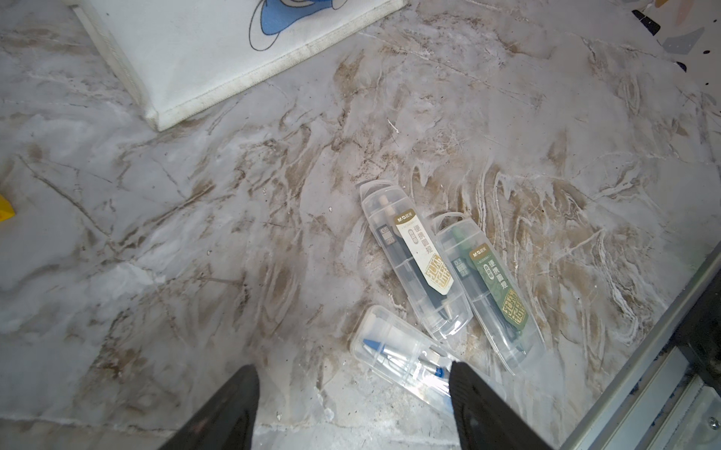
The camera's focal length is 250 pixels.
How far must I translate sideways so my jaws align with the blue-tipped case located at (x=393, y=351), in cm? Roughly is fine.
Answer:
Right 3 cm
How far in the gripper's pointing direction does the blue-tipped case located at (x=393, y=351) lie beyond the fingertips, in cm? Roughly is fine.
Answer:
8 cm
